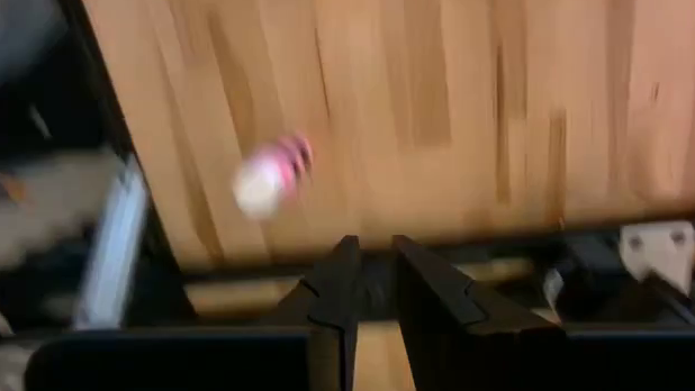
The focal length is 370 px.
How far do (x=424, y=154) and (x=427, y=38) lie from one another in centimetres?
8.8

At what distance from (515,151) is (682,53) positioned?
0.126m

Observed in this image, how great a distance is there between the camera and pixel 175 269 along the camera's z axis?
365 mm

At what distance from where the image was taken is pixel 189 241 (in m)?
0.353

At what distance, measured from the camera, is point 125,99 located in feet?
1.021

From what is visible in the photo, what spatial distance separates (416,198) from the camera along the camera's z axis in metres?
0.312

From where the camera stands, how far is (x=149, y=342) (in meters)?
0.035

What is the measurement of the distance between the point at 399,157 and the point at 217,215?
175 mm

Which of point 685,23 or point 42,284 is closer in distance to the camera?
point 685,23

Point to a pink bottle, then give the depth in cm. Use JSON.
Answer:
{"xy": [271, 179], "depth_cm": 22.3}

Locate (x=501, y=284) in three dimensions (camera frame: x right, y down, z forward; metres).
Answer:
(0.132, 0.077, 0.314)

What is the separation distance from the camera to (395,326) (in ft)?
1.143

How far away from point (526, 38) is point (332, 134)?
0.161 m

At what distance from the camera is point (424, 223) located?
31.9cm

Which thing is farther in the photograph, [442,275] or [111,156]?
[111,156]

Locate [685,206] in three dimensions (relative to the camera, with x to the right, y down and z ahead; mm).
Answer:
(270, 9, 288)

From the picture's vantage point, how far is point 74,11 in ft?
0.951

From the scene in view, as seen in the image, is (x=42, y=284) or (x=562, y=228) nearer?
(x=562, y=228)
